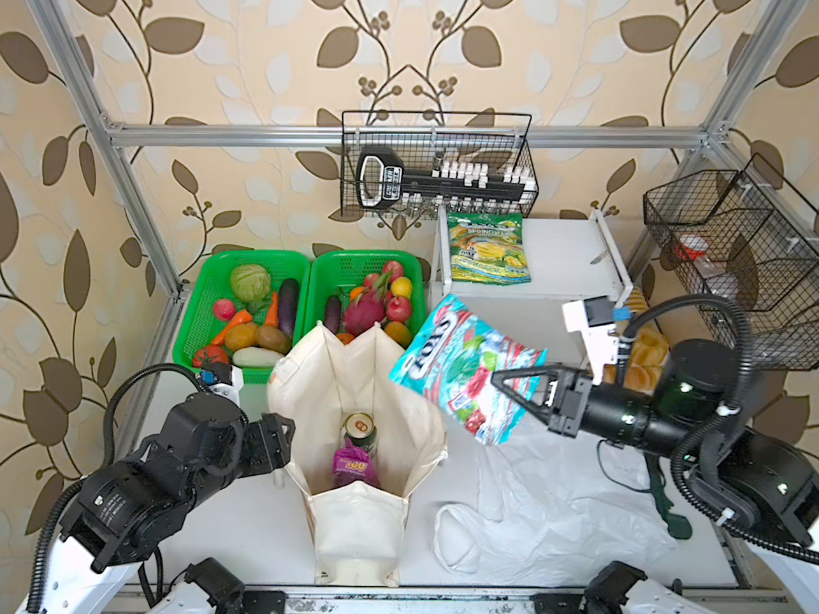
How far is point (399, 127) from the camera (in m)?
0.933
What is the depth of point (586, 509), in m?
0.844
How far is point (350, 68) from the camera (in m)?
0.847
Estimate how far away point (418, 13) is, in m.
0.785
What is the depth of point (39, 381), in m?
0.785
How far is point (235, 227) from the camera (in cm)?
112.7
